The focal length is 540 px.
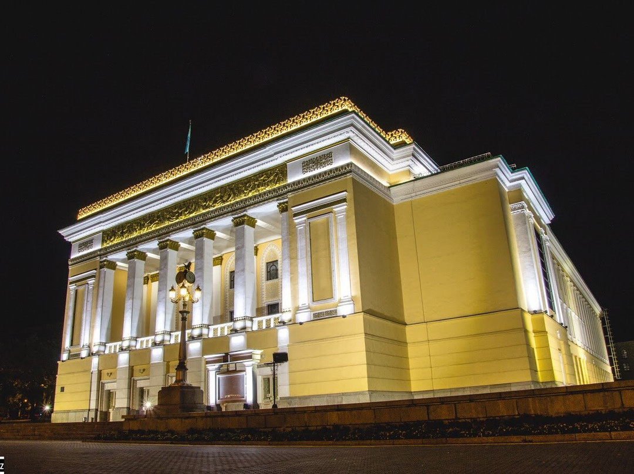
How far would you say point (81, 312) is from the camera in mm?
33375

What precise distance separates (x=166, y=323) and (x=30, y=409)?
2854 centimetres

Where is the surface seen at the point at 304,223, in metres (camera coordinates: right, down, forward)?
(-0.56, -0.59, 24.09)

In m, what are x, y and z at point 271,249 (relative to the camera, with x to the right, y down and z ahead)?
(-2.65, 0.70, 31.61)

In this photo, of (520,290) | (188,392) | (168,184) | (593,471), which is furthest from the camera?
(168,184)

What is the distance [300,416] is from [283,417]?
1.73ft

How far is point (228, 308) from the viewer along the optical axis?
3244 cm

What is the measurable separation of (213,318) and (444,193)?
52.5ft

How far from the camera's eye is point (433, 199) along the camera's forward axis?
987 inches

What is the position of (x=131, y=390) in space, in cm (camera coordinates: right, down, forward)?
(-995, 822, 2903)

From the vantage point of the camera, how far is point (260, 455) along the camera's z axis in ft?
35.1

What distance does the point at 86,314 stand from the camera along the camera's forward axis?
3259cm

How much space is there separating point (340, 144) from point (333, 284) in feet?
20.8

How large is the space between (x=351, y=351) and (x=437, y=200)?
8.39m

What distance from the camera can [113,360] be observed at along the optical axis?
3028 cm

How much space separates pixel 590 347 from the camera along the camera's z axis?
43.1 m

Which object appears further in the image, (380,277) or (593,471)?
(380,277)

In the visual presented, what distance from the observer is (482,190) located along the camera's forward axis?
23.8 meters

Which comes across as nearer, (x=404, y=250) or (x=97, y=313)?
(x=404, y=250)

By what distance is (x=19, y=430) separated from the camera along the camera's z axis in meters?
24.2

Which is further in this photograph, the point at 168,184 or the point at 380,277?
the point at 168,184

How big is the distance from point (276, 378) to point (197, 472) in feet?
52.1

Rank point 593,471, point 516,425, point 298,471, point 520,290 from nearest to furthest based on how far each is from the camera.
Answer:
point 593,471
point 298,471
point 516,425
point 520,290
